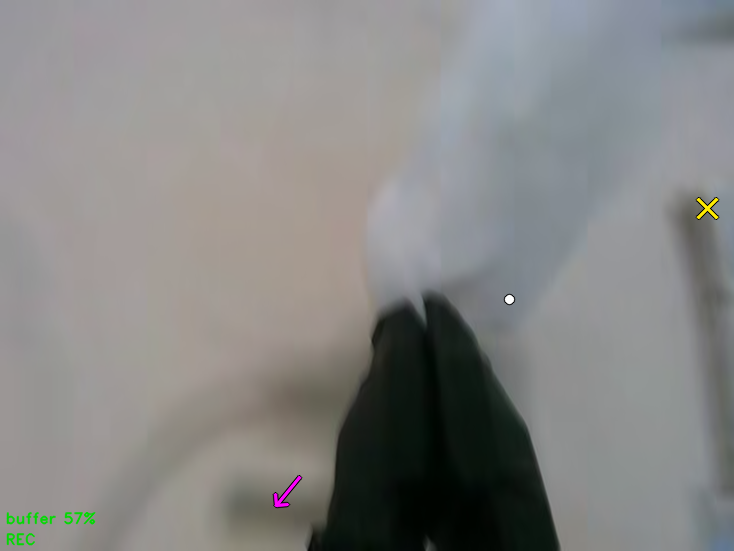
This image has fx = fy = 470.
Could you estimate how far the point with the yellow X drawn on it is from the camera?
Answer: 131 millimeters
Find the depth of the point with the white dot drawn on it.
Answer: 107 millimeters
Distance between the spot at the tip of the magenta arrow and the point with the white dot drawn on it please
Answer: 82 millimeters
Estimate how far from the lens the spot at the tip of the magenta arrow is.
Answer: 126 millimeters
